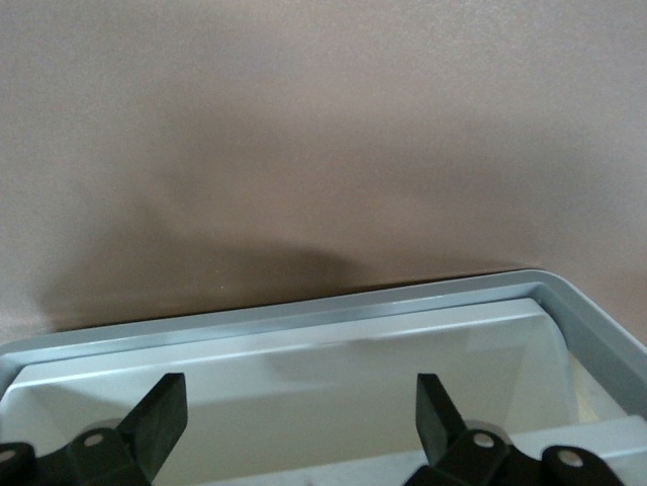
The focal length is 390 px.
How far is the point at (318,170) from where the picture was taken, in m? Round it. 0.16 meters from the camera.
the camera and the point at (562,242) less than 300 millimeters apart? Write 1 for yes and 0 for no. 1
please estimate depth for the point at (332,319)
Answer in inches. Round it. 7 inches or so.
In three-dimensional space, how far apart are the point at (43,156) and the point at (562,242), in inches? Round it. My estimate is 9 inches.
